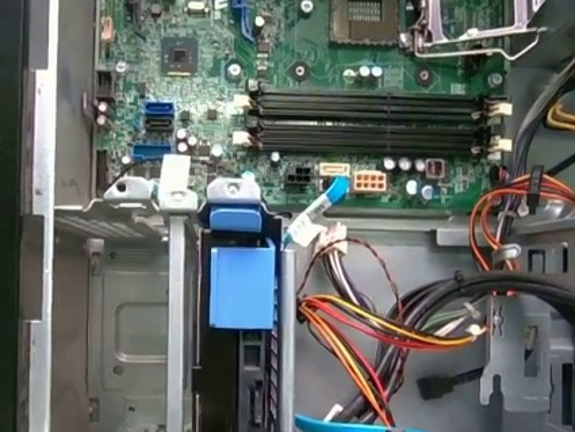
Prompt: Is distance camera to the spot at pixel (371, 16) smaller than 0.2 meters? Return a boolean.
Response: False

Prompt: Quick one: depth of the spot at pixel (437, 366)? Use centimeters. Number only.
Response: 33.3

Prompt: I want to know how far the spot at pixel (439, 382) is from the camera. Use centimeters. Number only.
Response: 32.9

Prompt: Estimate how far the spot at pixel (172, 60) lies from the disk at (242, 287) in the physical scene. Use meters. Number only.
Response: 0.191

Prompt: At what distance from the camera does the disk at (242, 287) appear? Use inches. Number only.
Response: 6.7

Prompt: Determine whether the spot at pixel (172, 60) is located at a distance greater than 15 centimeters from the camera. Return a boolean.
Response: True

